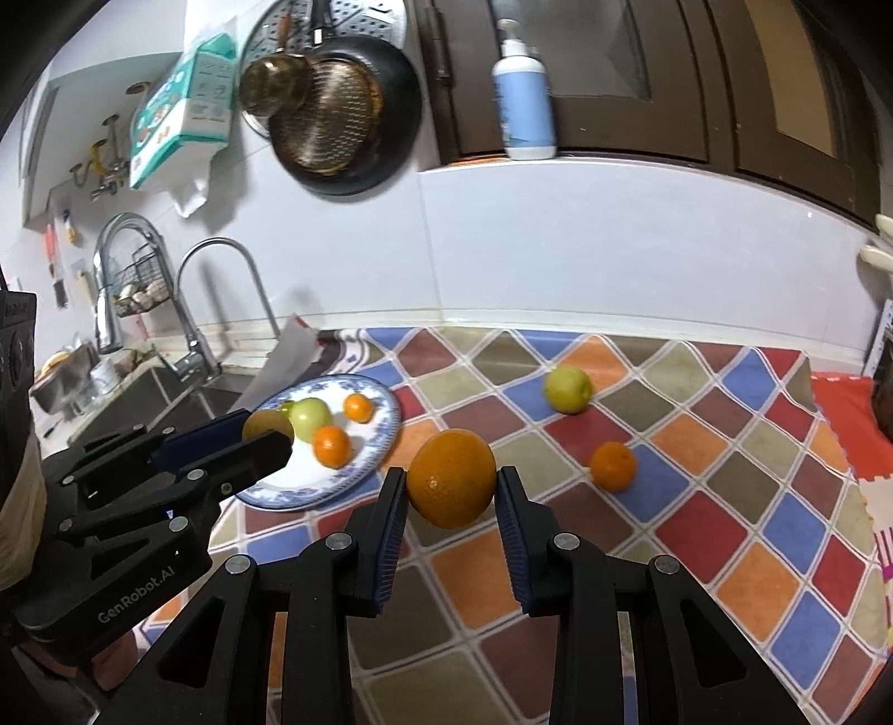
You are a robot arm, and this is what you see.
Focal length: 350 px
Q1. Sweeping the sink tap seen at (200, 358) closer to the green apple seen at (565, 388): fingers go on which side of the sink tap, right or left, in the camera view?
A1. left

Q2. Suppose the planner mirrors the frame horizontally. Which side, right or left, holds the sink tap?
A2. right

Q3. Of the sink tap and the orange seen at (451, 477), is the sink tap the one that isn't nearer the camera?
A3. yes

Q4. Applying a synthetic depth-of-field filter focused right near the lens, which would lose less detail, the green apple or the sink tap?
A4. the green apple

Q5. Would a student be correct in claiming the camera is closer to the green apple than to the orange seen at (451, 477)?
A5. no

